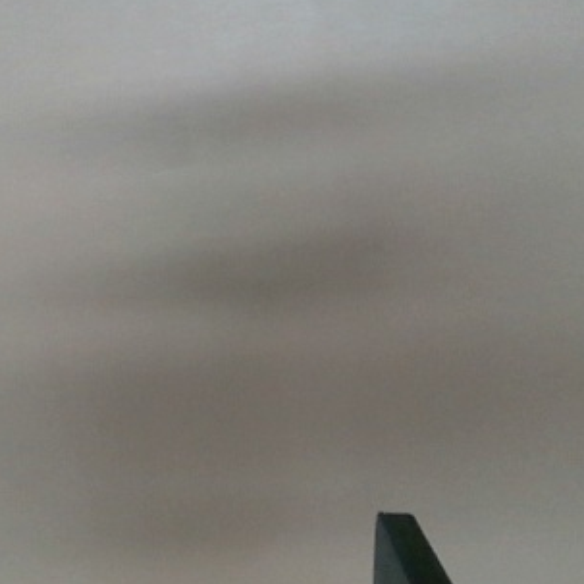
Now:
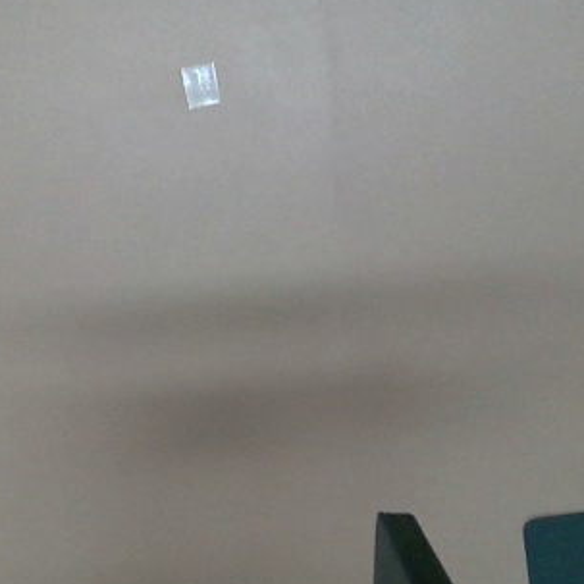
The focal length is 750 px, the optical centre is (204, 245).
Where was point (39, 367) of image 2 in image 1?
[6, 463]
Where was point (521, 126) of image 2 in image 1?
[576, 189]
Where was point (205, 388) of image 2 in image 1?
[194, 486]
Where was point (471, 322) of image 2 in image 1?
[505, 416]
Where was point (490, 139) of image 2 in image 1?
[536, 206]
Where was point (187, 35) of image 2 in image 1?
[151, 84]
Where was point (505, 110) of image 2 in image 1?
[557, 170]
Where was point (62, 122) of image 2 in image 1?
[6, 193]
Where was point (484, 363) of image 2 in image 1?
[519, 459]
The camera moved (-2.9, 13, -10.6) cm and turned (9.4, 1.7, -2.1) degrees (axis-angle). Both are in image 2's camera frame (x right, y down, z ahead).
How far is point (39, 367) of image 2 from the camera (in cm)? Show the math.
In image 1: (6, 463)
Lens distortion: small
With the camera's turn undone = (6, 463) rotated by (-9.4, -1.7, 2.1) degrees = (-42, 598)
Parallax in y = 598 - 367 = 231 px
Pixels from centre = 598 - 245 = 353 px
Depth = (focal length * move down - pixels from centre * move ahead) / parallax = (750 * 13 - 353 * (-10.6)) / 231 = (9750 - (-3741.8)) / 231 = 13491.8 / 231 = 58.4 cm
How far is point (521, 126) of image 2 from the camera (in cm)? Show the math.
In image 1: (576, 189)
Lens distortion: small
With the camera's turn undone = (576, 189) rotated by (-9.4, -1.7, 2.1) degrees = (549, 325)
Parallax in y = 325 - 126 = 199 px
Pixels from centre = 325 - 245 = 80 px
Depth = (focal length * move down - pixels from centre * move ahead) / parallax = (750 * 13 - 80 * (-10.6)) / 199 = (9750 - (-848)) / 199 = 10598 / 199 = 53.3 cm
